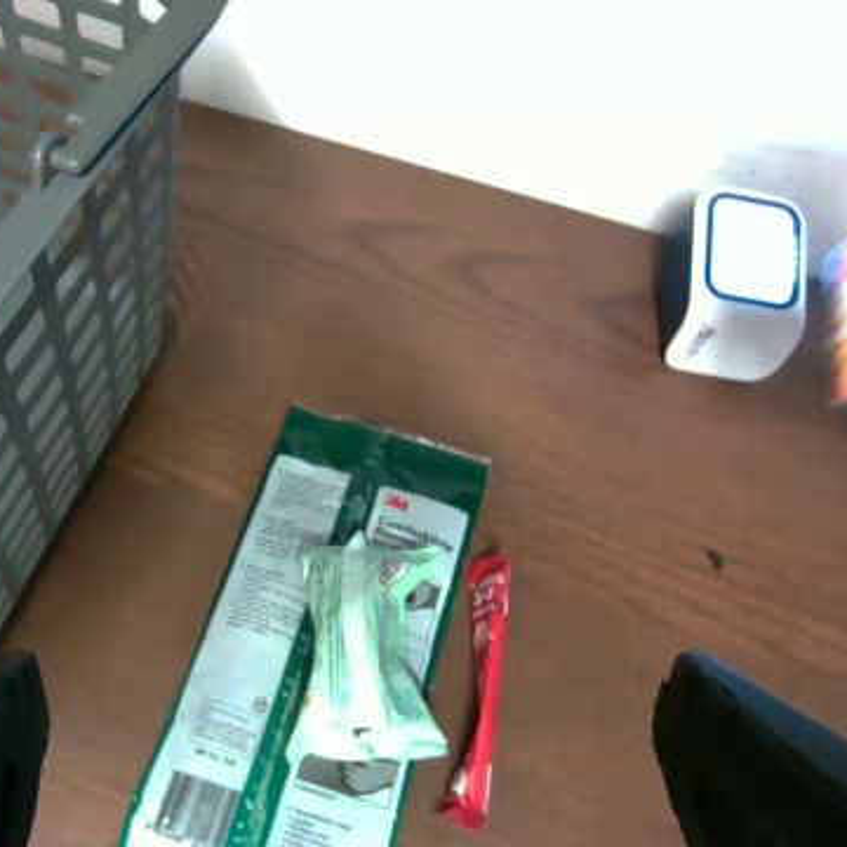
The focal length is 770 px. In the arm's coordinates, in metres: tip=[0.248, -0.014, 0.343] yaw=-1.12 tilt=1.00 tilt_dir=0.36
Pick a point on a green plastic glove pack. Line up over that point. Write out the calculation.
Green plastic glove pack: pixel (259, 777)
Going straight down, the gripper lands at: (237, 834)
Error right in the image ≈ 0.009 m
Error up in the image ≈ 0.027 m
Image right, in the arm's axes = (cos(yaw), sin(yaw)) = (cos(-1.12), sin(-1.12)) = (0.436, -0.900)
Image up, in the arm's axes = (-sin(yaw), cos(yaw)) = (0.900, 0.436)
Move = error right · image right + error up · image up = 0.009 · (0.436, -0.900) + 0.027 · (0.900, 0.436) = (0.028, 0.004) m
Target = tip + move = (0.248, -0.014) + (0.028, 0.004) = (0.276, -0.010) m
Length of the move = √(0.028² + 0.004²) = 0.028 m
Already lined up (within 0.02 m)? 0.028 ≥ 0.02, so no
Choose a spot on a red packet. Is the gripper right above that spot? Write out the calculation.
Red packet: pixel (464, 803)
Going straight down, the gripper lands at: (237, 834)
Error right in the image ≈ 0.117 m
Error up in the image ≈ 0.016 m
Image right, in the arm's axes = (cos(yaw), sin(yaw)) = (cos(-1.12), sin(-1.12)) = (0.436, -0.900)
Image up, in the arm's axes = (-sin(yaw), cos(yaw)) = (0.900, 0.436)
Move = error right · image right + error up · image up = 0.117 · (0.436, -0.900) + 0.016 · (0.900, 0.436) = (0.065, -0.098) m
Target = tip + move = (0.248, -0.014) + (0.065, -0.098) = (0.313, -0.112) m
Length of the move = √(0.065² + (-0.098)²) = 0.118 m
Lined up (within 0.02 m)? 0.118 ≥ 0.02, so no
